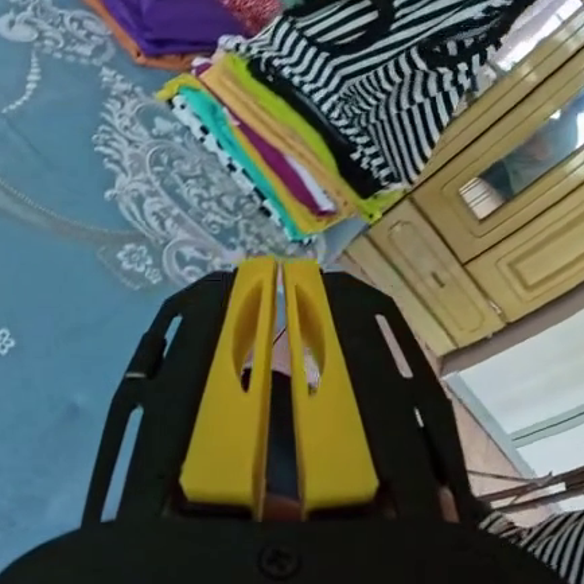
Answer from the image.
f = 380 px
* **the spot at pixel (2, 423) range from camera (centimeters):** 32.3
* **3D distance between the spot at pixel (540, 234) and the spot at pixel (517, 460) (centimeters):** 168.7
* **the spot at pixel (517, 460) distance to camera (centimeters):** 230.8
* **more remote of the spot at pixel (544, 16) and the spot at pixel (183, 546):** spot at pixel (544, 16)
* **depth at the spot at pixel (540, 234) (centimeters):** 163.9
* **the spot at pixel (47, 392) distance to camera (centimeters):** 37.3
